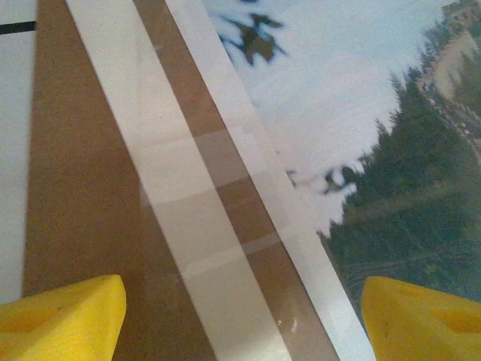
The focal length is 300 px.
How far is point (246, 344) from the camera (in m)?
0.110
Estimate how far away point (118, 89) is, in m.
0.116
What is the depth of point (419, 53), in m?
0.173
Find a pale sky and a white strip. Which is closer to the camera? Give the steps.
Pale sky: pixel (319, 97), depth ≈ 14.4 cm
White strip: pixel (228, 298), depth ≈ 11.1 cm
Compare the depths: 11.1 < 14.4
Answer: white strip
